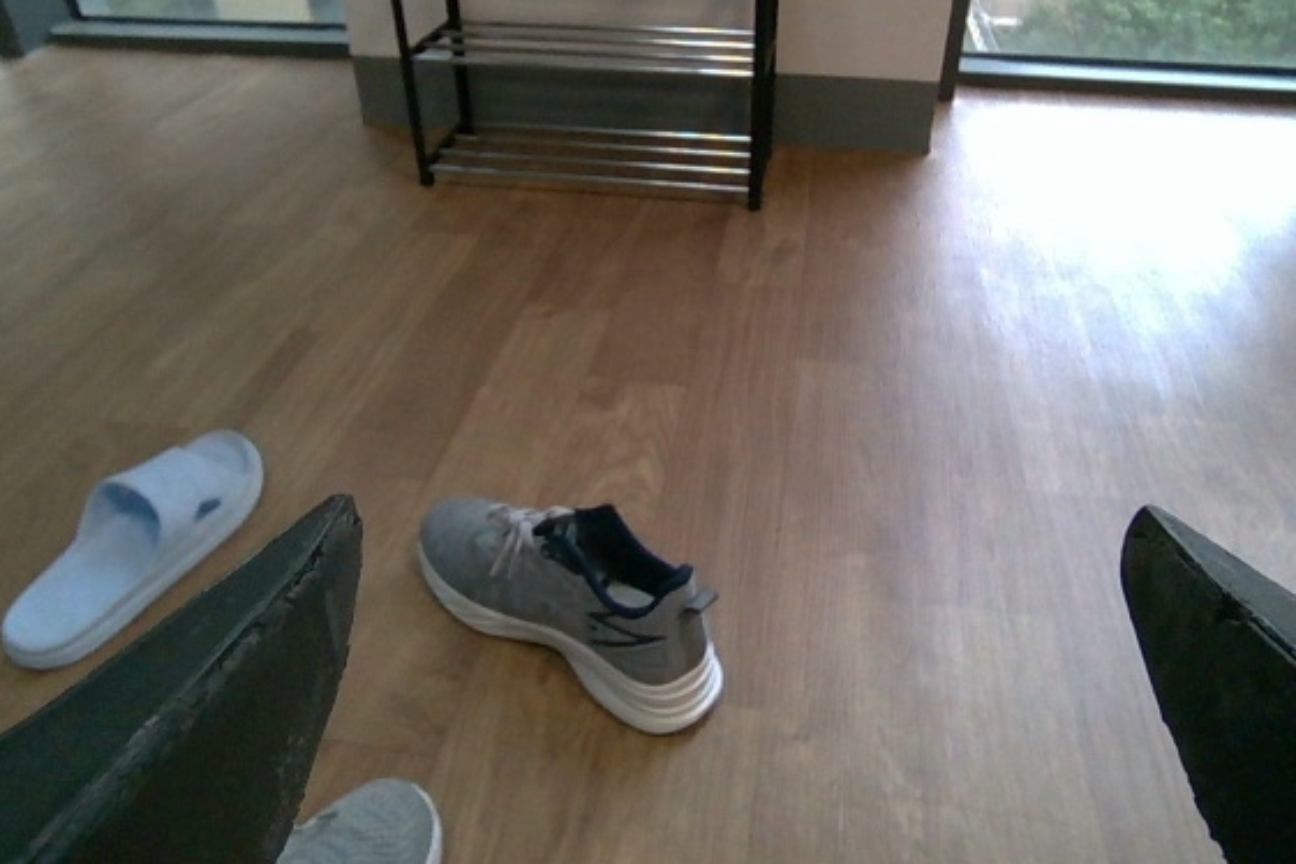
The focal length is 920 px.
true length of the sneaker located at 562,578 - 25.5 centimetres.
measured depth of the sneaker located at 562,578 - 62.8 centimetres.
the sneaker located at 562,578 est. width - 10.1 centimetres.
